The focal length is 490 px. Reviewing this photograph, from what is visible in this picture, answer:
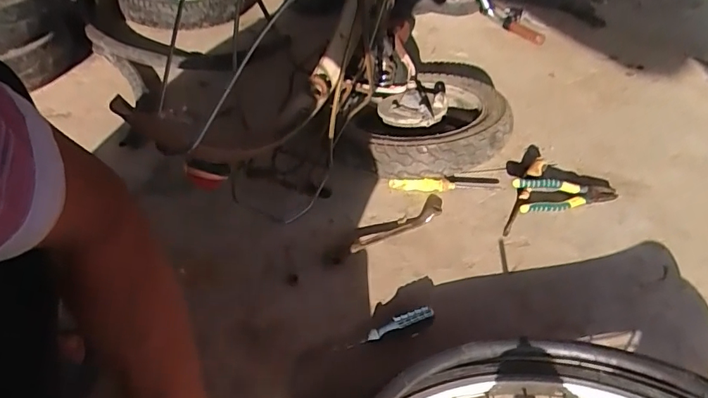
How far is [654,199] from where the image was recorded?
2.861 ft

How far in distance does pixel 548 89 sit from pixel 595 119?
10.01 inches

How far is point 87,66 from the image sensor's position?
1224 mm

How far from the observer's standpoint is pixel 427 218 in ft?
2.84

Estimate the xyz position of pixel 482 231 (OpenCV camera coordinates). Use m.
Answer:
(0.225, 0.057, 0.858)

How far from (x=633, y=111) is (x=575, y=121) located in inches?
4.62

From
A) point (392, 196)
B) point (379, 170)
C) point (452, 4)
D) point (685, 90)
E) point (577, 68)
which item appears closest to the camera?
point (379, 170)

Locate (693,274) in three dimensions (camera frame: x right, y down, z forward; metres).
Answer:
(0.531, 0.117, 0.770)

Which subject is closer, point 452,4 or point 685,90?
point 685,90

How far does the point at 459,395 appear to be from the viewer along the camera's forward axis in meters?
0.61

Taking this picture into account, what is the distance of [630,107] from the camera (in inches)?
41.40

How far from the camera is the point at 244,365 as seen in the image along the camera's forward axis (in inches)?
25.77

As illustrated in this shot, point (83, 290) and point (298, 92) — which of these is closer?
point (83, 290)

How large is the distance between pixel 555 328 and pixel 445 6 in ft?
3.85

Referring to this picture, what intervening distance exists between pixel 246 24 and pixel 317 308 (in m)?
1.05

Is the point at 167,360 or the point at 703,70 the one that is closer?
the point at 167,360

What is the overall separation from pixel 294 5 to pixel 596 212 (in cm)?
107.7

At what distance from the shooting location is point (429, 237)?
827 millimetres

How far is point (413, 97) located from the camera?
36.29 inches

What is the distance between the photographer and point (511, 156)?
1.01m

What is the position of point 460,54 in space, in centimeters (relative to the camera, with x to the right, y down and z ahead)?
(28.3, -38.5, 131.5)

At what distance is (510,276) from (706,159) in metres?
0.53

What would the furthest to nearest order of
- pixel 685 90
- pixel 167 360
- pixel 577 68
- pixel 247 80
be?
1. pixel 577 68
2. pixel 685 90
3. pixel 247 80
4. pixel 167 360
